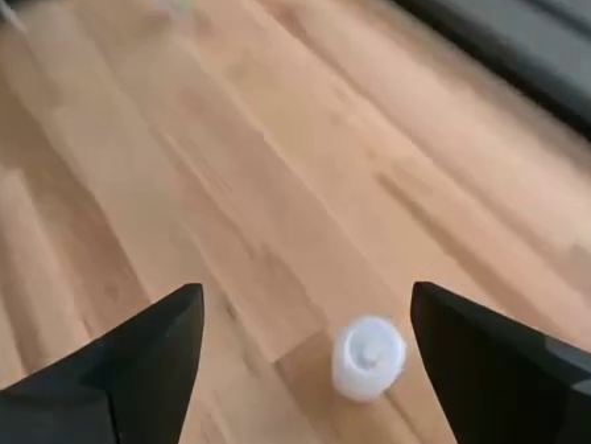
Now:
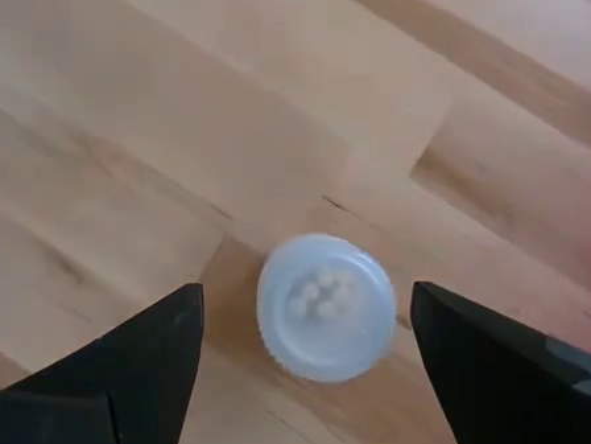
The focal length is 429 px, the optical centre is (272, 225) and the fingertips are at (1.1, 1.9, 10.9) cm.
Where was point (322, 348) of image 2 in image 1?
[367, 361]
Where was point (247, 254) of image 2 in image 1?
[328, 342]
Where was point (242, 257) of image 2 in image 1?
[327, 343]
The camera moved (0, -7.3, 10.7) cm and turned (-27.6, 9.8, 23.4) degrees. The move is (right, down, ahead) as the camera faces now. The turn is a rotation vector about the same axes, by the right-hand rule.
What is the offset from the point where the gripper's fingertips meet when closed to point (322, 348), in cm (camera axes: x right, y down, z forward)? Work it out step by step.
Match in image 1: (367, 361)
Lens distortion: small
With the camera's turn undone = (367, 361) rotated by (27.6, -9.8, -23.4) degrees = (294, 121)
Disparity in y = 121 - 348 = -227 px
Pixels from centre = 121 - 225 = -104 px
Depth = (focal length × move down - pixels from centre × move ahead) / disparity = (429 × (-7.3) - (-104) × 10.7) / (-227) = (-3131.7 - (-1112.8)) / (-227) = -2018.9 / (-227) = 8.9 cm
Right of the camera = (x - centre x) × depth / focal length = (322 - 272) × 8.9 / 429 = 1.0 cm
Down from the camera = (y - centre y) × depth / focal length = (348 - 225) × 8.9 / 429 = 2.6 cm
From the fingertips = (right, down, depth) - fingertips = (1.0, 2.6, 8.9) - (1.1, 1.9, 10.9) = (-0.1, 0.7, -2.0) cm
Between the fingers? yes
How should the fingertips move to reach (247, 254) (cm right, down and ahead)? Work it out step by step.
Match in image 1: (328, 342)
Lens distortion: small
With the camera's turn undone = (328, 342) rotated by (27.6, -9.8, -23.4) degrees = (254, 120)
Disparity in y = 120 - 254 = -134 px
Pixels from centre = 120 - 225 = -105 px
Depth = (focal length × move down - pixels from centre × move ahead) / disparity = (429 × (-7.3) - (-105) × 10.7) / (-134) = (-3131.7 - (-1123.5)) / (-134) = -2008.2 / (-134) = 15.0 cm
Right of the camera = (x - centre x) × depth / focal length = (247 - 272) × 15.0 / 429 = -0.9 cm
Down from the camera = (y - centre y) × depth / focal length = (254 - 225) × 15.0 / 429 = 1.0 cm
From the fingertips = (right, down, depth) - fingertips = (-0.9, 1.0, 15.0) - (1.1, 1.9, 10.9) = (-2.0, -0.9, 4.1) cm
Between the fingers? no
